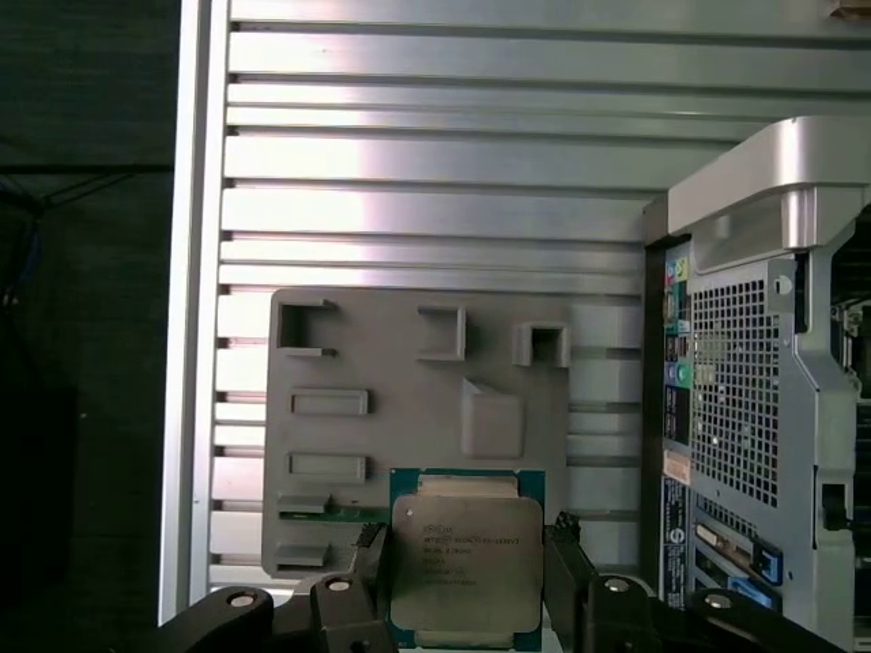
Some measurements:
The grey holder block at [491, 414] width? Tell me briefly.
The width across the grey holder block at [491, 414] works out to 2.8 cm.
